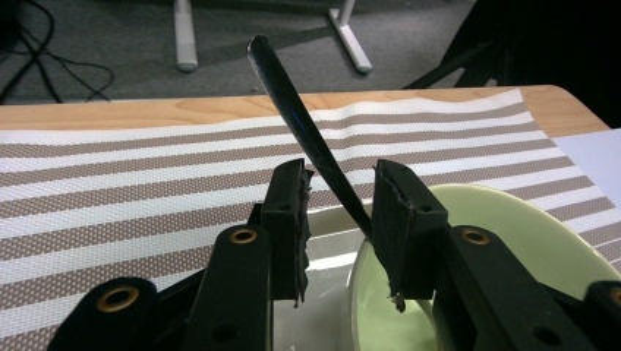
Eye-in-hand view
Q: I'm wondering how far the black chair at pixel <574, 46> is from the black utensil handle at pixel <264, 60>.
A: 1246 mm
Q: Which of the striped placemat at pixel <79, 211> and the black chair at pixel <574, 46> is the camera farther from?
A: The black chair
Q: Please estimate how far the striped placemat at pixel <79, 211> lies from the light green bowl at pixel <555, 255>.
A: 230 mm
